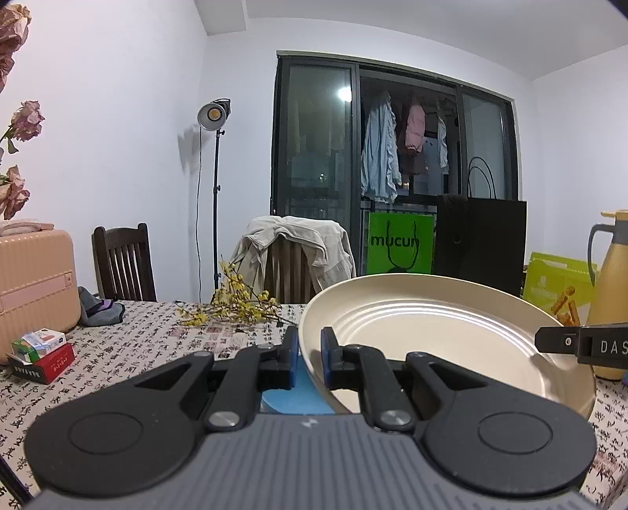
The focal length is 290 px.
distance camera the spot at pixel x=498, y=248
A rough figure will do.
0.7 m.
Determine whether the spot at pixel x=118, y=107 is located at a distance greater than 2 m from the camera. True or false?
False.
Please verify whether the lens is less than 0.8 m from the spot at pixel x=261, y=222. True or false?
False.
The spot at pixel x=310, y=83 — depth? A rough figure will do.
2.2 m.
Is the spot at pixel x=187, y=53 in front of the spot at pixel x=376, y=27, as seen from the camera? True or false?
True.
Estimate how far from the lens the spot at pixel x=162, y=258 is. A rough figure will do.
1.6 m.
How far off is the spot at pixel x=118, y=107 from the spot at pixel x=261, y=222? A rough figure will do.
0.9 m.
